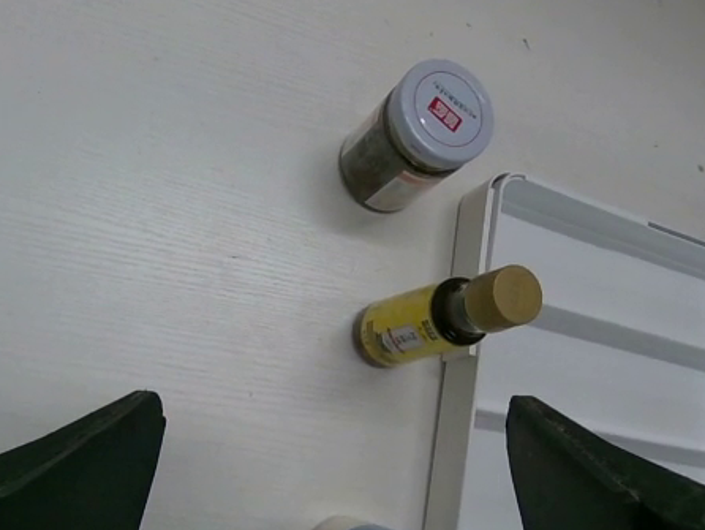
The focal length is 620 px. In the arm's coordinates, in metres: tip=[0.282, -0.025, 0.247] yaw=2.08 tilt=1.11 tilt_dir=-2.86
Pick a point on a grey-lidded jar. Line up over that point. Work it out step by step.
Grey-lidded jar: at (433, 125)
Going straight down, the gripper lands at: (184, 430)
Offset right in the picture ~ 0.112 m
Offset up in the picture ~ 0.166 m
Picture right, in the arm's axes = (cos(yaw), sin(yaw)) = (cos(2.08), sin(2.08)) = (-0.487, 0.873)
Picture up, in the arm's axes = (-sin(yaw), cos(yaw)) = (-0.873, -0.487)
Move = offset right * picture right + offset up * picture up = 0.112 * (-0.487, 0.873) + 0.166 * (-0.873, -0.487) = (-0.199, 0.017) m
New position = tip + move = (0.282, -0.025) + (-0.199, 0.017) = (0.083, -0.008) m
Length of the move = sqrt((-0.199)**2 + 0.017**2) = 0.200 m
Already lined up (within 0.02 m)? 0.200 >= 0.02, so no
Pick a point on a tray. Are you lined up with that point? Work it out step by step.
Tray: at (640, 347)
Going straight down, the gripper lands at: (184, 430)
Offset right in the picture ~ 0.351 m
Offset up in the picture ~ 0.070 m
Picture right, in the arm's axes = (cos(yaw), sin(yaw)) = (cos(2.08), sin(2.08)) = (-0.487, 0.873)
Picture up, in the arm's axes = (-sin(yaw), cos(yaw)) = (-0.873, -0.487)
Move = offset right * picture right + offset up * picture up = 0.351 * (-0.487, 0.873) + 0.070 * (-0.873, -0.487) = (-0.232, 0.272) m
New position = tip + move = (0.282, -0.025) + (-0.232, 0.272) = (0.050, 0.247) m
Length of the move = sqrt((-0.232)**2 + 0.272**2) = 0.358 m
Lined up (within 0.02 m)? 0.358 >= 0.02, so no
